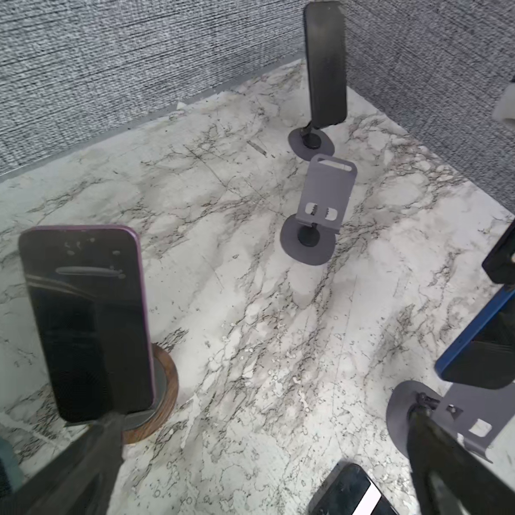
If the grey phone stand seen at (301, 243) were picked up and set down at the dark round stand seen at (143, 422), it would have traveled across the image to the left.
Sliding the dark round stand seen at (143, 422) over to the grey phone stand seen at (301, 243) would move it in the image in this vertical direction: up.
versus the dark round stand seen at (143, 422), the grey phone stand seen at (301, 243) in camera depth: farther
